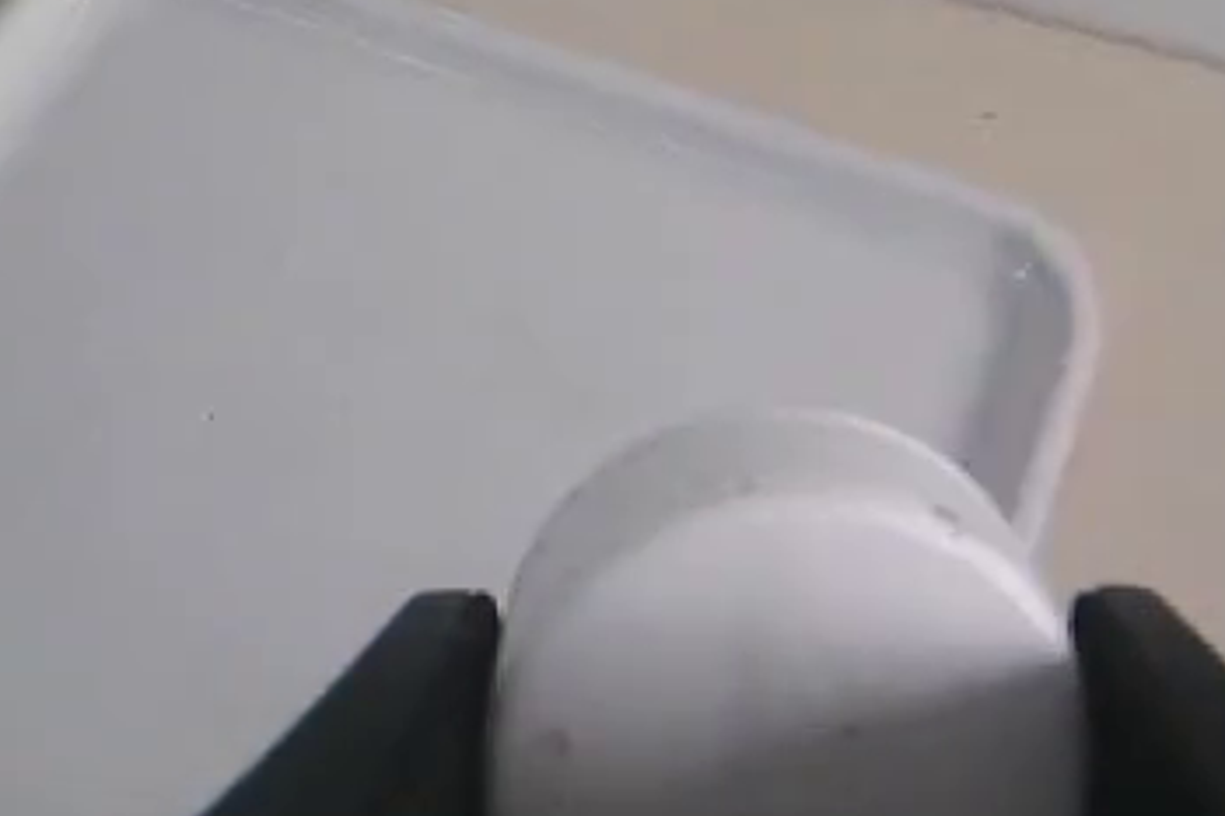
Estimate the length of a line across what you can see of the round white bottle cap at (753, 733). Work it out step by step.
Physical size ≈ 3.4 cm
Endpoints: (495, 733), (1079, 733)
Apparent size = 1079 - 495 = 584 px
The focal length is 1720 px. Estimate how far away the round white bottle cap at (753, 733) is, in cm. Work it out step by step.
Depth = focal length * physical size / apparent size = 1720 * 3.4 / 584 = 10.0 cm
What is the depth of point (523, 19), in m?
0.406
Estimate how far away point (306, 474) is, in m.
0.353
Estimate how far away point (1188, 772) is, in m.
0.090
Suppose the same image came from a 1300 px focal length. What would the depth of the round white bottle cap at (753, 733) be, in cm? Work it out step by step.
Depth = focal length * physical size / apparent size = 1300 * 3.4 / 584 = 7.6 cm
